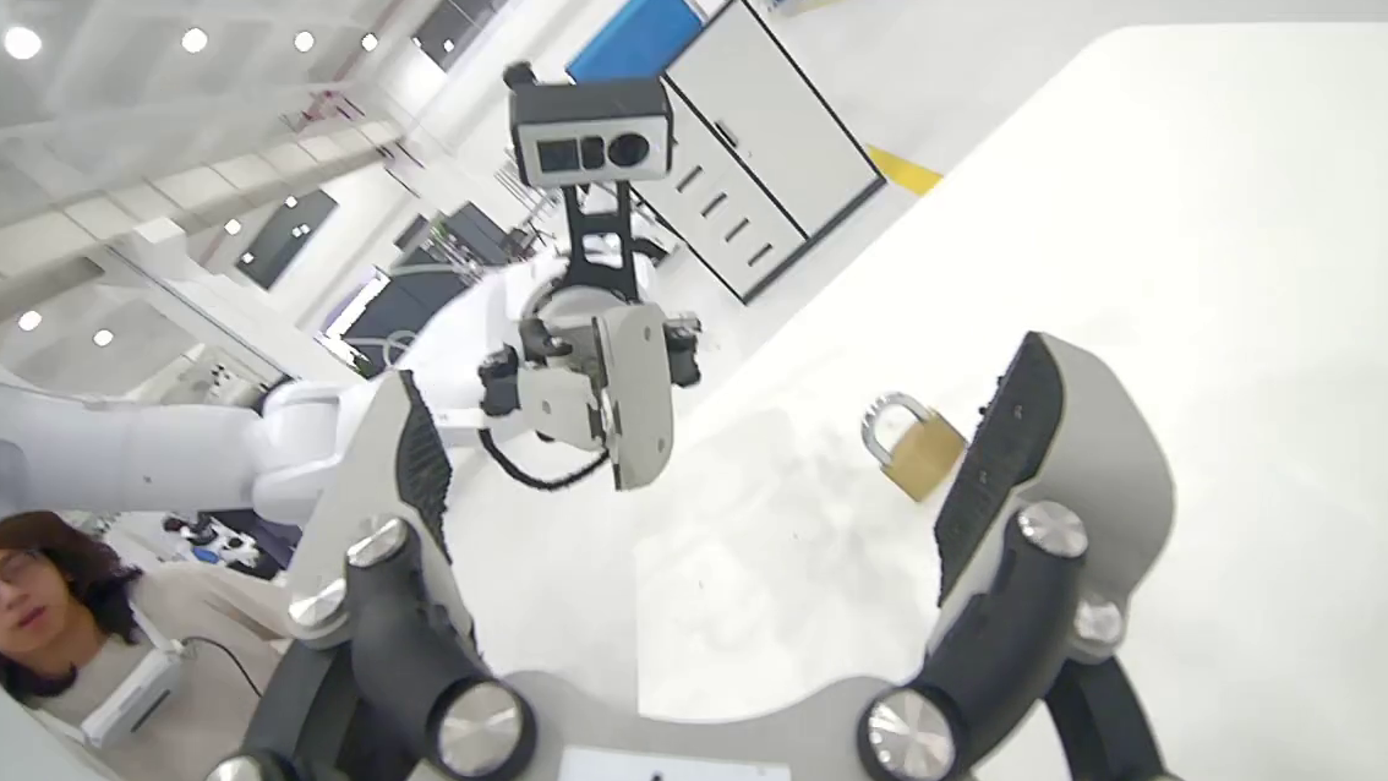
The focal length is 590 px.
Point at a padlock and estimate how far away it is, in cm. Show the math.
Position in the image: (912, 452)
Opposite edges: (882, 470), (936, 411)
Span in pixels = √((936 - 882)² + (470 - 411)²) = 80 px
Actual span ≈ 4.2 cm
Depth = focal length · actual span / span in pixels = 590 · 4.2 / 80 = 31.0 cm
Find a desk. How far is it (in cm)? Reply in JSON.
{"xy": [1235, 206], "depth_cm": 28.2}
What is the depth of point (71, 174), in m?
3.649
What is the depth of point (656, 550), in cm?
48.7
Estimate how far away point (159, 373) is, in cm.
452.7
